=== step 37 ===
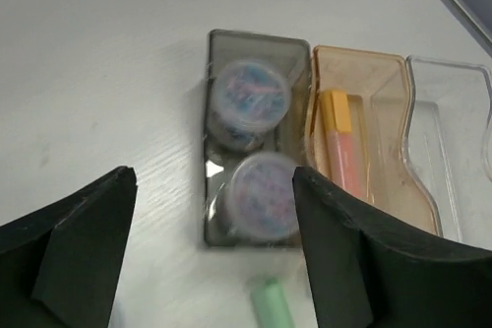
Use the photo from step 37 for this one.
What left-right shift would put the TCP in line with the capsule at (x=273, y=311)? 1.4 inches right.
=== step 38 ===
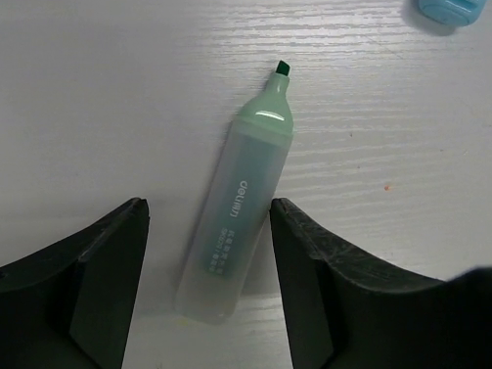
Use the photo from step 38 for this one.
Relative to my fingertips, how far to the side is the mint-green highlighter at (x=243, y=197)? 0.6 inches right.
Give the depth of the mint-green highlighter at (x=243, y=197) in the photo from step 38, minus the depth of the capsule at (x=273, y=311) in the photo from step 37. -4.7 inches.
